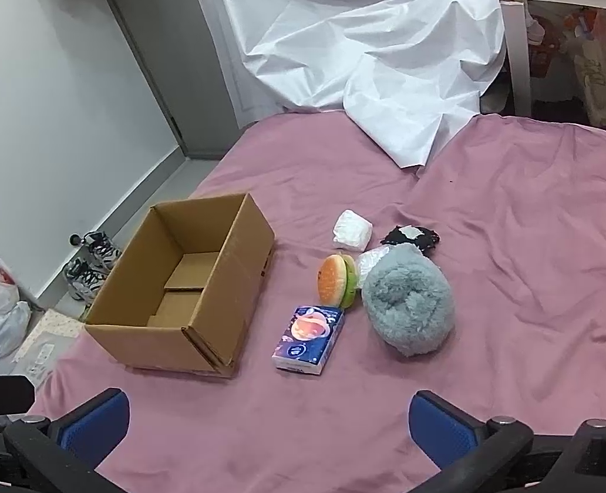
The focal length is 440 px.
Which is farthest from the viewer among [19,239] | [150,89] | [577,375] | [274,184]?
[150,89]

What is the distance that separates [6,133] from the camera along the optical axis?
120.0cm

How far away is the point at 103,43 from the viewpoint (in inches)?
56.92

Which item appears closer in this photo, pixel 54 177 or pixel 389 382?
pixel 389 382

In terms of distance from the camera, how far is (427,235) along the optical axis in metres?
0.48

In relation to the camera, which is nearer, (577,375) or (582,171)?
(577,375)

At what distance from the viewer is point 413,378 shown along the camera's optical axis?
38.0 cm

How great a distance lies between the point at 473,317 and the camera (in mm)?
402

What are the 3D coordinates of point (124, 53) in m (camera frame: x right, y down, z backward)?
(-0.698, -0.795, -1.541)

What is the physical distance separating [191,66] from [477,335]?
4.925 ft

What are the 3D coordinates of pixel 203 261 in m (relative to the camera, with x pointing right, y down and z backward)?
(-0.137, 0.020, -0.594)

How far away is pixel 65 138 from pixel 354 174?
48.88 inches

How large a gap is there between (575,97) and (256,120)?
2.819 ft

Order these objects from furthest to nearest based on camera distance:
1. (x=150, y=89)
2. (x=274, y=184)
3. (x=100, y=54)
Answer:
(x=150, y=89) → (x=100, y=54) → (x=274, y=184)

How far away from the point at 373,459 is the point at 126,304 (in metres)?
0.35

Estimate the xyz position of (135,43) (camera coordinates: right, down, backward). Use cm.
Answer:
(-65.8, -84.3, -155.3)

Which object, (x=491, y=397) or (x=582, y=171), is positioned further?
(x=582, y=171)

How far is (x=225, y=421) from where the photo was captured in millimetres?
411

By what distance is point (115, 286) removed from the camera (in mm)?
494

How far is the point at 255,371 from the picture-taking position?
0.44m

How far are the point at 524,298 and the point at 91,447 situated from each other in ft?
1.35

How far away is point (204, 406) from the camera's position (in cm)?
43.2

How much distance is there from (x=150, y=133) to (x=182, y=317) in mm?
1420
